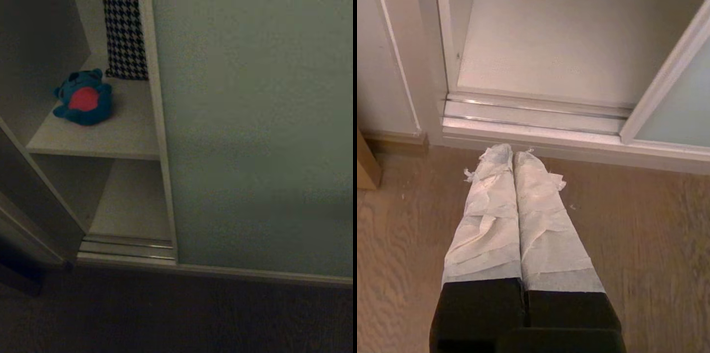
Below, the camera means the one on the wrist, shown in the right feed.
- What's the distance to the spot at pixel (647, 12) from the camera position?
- 92.6 centimetres.
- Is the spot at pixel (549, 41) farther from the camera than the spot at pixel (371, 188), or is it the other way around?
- The spot at pixel (549, 41).
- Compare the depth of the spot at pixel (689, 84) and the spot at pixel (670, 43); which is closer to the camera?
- The spot at pixel (689, 84).
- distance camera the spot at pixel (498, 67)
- 80.1 centimetres.
